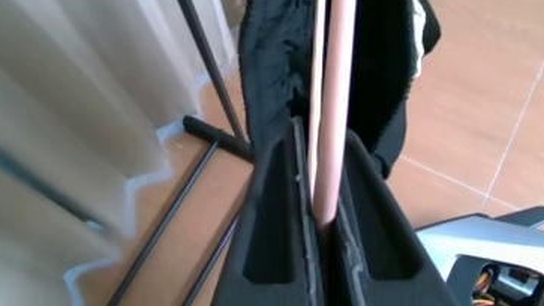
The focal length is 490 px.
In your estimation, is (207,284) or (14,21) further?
(207,284)

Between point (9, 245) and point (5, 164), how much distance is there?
264 millimetres

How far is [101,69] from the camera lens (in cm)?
102.9

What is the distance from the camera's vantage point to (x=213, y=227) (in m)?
1.268

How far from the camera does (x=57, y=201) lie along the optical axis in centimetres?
101.3

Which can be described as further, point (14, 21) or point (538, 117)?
point (538, 117)

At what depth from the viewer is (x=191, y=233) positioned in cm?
126.8

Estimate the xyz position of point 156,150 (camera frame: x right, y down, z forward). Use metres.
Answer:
(-0.296, -0.006, 1.262)

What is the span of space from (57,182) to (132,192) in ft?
1.227

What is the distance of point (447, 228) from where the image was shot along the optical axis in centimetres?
93.5

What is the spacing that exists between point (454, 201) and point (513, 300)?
318 mm

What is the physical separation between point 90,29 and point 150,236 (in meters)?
0.559

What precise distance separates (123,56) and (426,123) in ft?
2.628

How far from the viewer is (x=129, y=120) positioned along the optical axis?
1098mm

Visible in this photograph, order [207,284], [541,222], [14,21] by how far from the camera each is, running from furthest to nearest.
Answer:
[207,284] > [541,222] > [14,21]

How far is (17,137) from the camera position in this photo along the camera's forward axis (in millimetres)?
847

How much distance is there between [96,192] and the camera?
1127 mm

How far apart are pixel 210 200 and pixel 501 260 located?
0.718m

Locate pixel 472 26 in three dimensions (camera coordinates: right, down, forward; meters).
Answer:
(0.600, -0.378, 1.446)

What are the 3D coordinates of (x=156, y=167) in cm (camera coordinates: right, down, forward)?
(-30.6, 3.8, 130.5)

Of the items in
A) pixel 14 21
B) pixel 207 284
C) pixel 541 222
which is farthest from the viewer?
pixel 207 284

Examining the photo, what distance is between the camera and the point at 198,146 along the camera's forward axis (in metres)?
1.379

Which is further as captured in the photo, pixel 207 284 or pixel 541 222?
pixel 207 284
